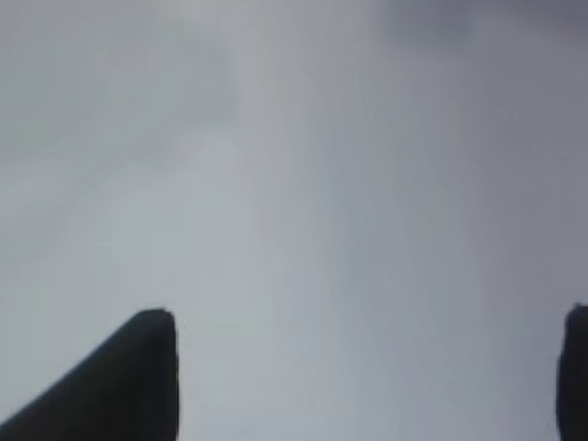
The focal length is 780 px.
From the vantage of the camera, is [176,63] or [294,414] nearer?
[176,63]

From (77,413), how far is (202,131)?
6.39 inches

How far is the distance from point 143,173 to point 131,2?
0.053m

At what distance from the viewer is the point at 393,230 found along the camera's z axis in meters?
0.249

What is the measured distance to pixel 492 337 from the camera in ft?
0.836

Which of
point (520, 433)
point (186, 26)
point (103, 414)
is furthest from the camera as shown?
point (520, 433)

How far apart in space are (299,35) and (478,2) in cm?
5.6

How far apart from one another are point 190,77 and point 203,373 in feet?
0.312

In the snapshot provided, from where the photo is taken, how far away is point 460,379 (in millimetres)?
258

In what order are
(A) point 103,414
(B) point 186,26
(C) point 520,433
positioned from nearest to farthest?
(A) point 103,414
(B) point 186,26
(C) point 520,433

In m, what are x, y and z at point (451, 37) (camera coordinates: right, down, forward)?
(0.048, -0.056, 0.236)

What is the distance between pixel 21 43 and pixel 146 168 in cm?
5.3

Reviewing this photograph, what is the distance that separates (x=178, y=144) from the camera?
0.812ft

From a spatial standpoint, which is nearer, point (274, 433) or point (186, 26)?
point (186, 26)

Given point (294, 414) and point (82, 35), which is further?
point (294, 414)

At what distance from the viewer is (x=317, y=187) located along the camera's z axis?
0.248m

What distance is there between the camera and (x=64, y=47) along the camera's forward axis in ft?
0.797

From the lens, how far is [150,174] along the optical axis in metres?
0.250

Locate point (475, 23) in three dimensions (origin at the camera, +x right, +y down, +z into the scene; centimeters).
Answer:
(5.6, -6.0, 23.4)

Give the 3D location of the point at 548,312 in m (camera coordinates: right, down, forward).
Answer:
(0.082, 0.030, 0.252)

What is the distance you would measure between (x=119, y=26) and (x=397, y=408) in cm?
15.0

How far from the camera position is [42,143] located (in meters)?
0.250

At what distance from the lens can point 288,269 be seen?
25.4cm
